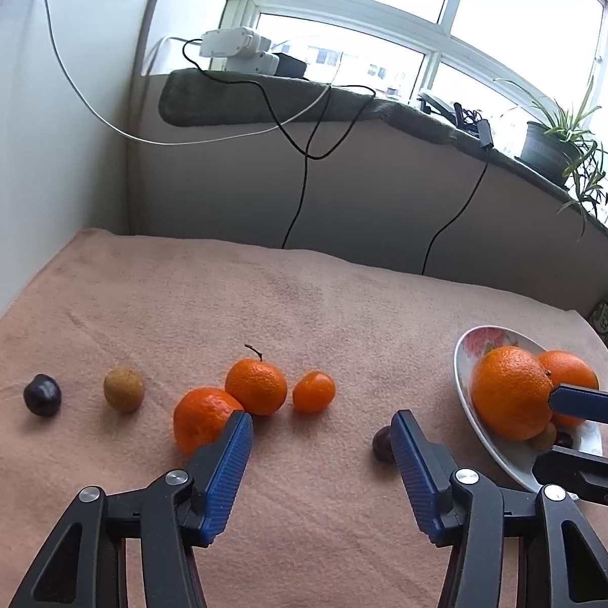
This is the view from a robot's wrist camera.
Q1. Looking at this photo, what's the depth of the big mandarin located at 509,389 (centimetres)? Roughly is fine.
A1. Estimated at 18 centimeters.

Q2. Does the small orange fruit located at 315,391 measure wider than 4.6 centimeters across?
A2. No.

Q3. I want to know how far the fuzzy peach towel located at 321,565 is from the camera. Give it in centimetres. Roughly is fine.
A3. The fuzzy peach towel located at 321,565 sits about 13 centimeters away.

Q4. So how far is the fuzzy peach towel located at 321,565 from the big mandarin located at 509,389 (centimetres)? Roughly is fine.
A4. Straight line: 16 centimeters.

